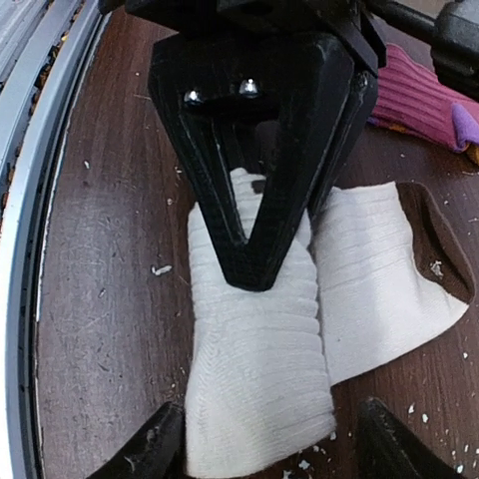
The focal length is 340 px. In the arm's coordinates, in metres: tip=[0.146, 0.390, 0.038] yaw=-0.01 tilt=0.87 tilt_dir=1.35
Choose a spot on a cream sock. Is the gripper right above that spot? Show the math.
Cream sock: pixel (258, 403)
Going straight down, the gripper lands at: (272, 419)
Error right in the image ≈ -0.006 m
Error up in the image ≈ 0.006 m
Image right, in the arm's axes = (cos(yaw), sin(yaw)) = (cos(-0.01), sin(-0.01)) = (1.000, -0.010)
Image up, in the arm's axes = (-sin(yaw), cos(yaw)) = (0.010, 1.000)
Move = error right × image right + error up × image up = -0.006 × (1.000, -0.010) + 0.006 × (0.010, 1.000) = (-0.006, 0.006) m
New position = tip + move = (0.146, 0.390) + (-0.006, 0.006) = (0.140, 0.396) m
Distance to move = √((-0.006)² + 0.006²) = 0.008 m
Lined up (within 0.02 m)? 0.008 < 0.02, so yes
